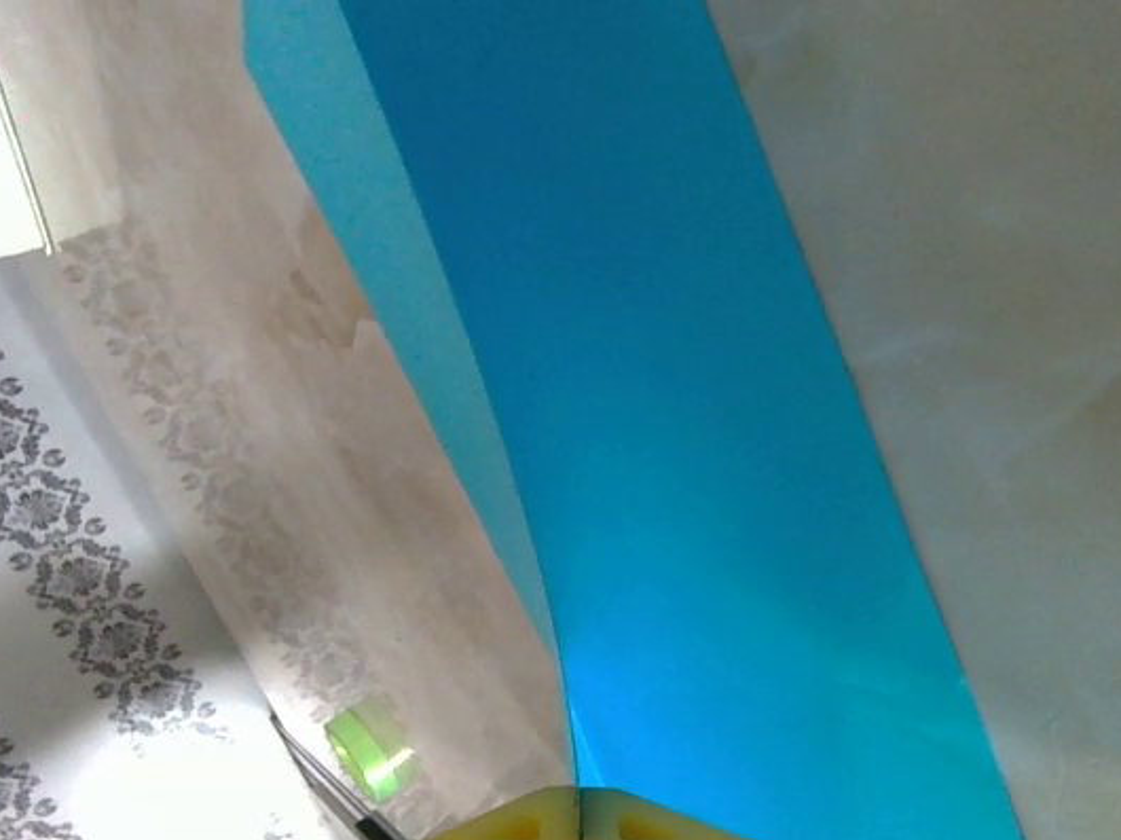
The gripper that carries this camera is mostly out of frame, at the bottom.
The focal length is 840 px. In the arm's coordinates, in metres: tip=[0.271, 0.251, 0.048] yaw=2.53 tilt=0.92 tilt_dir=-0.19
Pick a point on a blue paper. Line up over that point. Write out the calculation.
Blue paper: pixel (762, 667)
Going straight down, the gripper lands at: (766, 674)
Error right in the image ≈ -0.001 m
Error up in the image ≈ 0.000 m
Image right, in the arm's axes = (cos(yaw), sin(yaw)) = (cos(2.53), sin(2.53)) = (-0.819, 0.574)
Image up, in the arm's axes = (-sin(yaw), cos(yaw)) = (-0.574, -0.819)
Move = error right × image right + error up × image up = -0.001 × (-0.819, 0.574) + 0.000 × (-0.574, -0.819) = (0.001, -0.001) m
Goal = tip + move = (0.271, 0.251) + (0.001, -0.001) = (0.272, 0.250) m
Distance to move = √(0.001² + (-0.001)²) = 0.001 m
Lined up before moving (within 0.02 m)? 0.001 < 0.02, so yes
